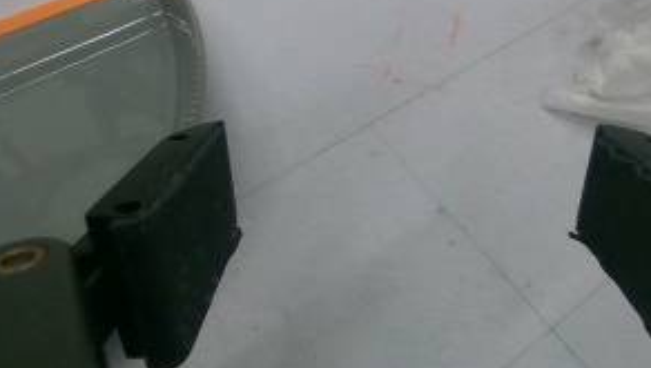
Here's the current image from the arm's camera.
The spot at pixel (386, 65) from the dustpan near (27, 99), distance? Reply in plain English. Straight-line distance, the spot at pixel (386, 65) to the dustpan near (27, 99): 13.6 centimeters.
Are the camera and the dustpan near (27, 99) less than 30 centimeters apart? Yep
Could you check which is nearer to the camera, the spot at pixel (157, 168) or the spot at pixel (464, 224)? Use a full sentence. Looking at the spot at pixel (157, 168) and the spot at pixel (464, 224), the camera sits closer to the spot at pixel (157, 168).
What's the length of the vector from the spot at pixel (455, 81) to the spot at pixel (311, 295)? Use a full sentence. The vector from the spot at pixel (455, 81) to the spot at pixel (311, 295) has a length of 10.1 centimeters.
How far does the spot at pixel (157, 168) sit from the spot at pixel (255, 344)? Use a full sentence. The distance from the spot at pixel (255, 344) to the spot at pixel (157, 168) is 7.3 centimeters.
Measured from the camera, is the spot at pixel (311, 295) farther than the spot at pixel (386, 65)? Nope
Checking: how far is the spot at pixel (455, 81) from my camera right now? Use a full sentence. The spot at pixel (455, 81) lies at roughly 18.7 centimeters from the camera.
